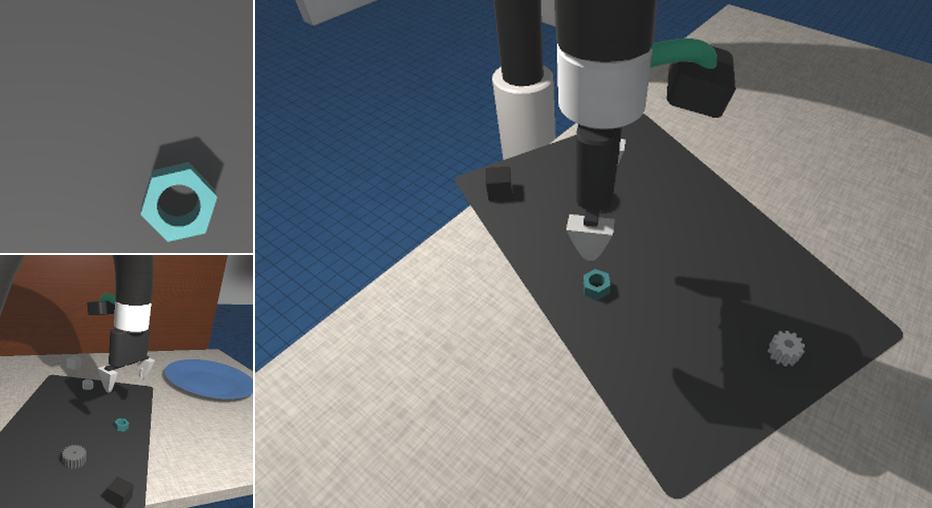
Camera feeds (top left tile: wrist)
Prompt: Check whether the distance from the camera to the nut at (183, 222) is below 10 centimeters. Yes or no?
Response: No

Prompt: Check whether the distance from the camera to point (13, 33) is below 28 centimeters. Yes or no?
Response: Yes

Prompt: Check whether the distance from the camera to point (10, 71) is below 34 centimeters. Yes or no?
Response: Yes

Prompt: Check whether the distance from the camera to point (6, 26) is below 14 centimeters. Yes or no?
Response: No

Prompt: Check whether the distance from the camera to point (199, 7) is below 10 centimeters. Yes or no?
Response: No

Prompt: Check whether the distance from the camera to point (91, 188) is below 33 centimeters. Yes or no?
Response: Yes

